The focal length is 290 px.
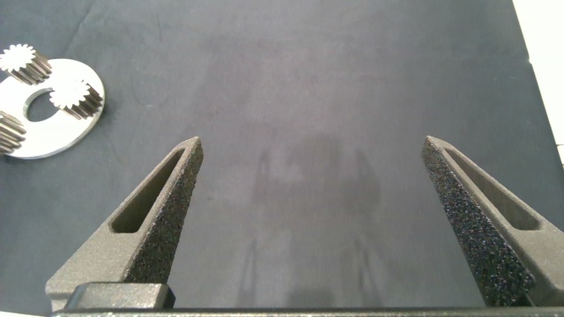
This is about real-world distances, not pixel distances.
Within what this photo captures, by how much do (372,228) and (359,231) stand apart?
1.3 cm

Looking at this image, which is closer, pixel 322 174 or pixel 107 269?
pixel 107 269

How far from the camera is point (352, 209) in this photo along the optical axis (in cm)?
29.6

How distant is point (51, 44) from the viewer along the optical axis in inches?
15.44

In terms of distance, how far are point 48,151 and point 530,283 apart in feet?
1.360

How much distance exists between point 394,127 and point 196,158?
0.887 feet

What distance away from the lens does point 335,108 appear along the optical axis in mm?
341

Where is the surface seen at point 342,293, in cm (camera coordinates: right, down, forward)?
(5.3, 12.6, 26.6)

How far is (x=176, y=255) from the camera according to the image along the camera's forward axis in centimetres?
28.2

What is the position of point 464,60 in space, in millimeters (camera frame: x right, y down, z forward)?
(230, -127, 365)

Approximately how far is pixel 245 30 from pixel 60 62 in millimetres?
247

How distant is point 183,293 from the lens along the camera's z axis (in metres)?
0.269

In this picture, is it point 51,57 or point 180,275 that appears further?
point 51,57

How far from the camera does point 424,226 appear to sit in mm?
287

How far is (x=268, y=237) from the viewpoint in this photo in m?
0.287

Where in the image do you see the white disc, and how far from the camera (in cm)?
(53, 132), 32.9 cm

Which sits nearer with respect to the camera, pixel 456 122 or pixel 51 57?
pixel 456 122

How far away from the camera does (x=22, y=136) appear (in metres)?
0.324
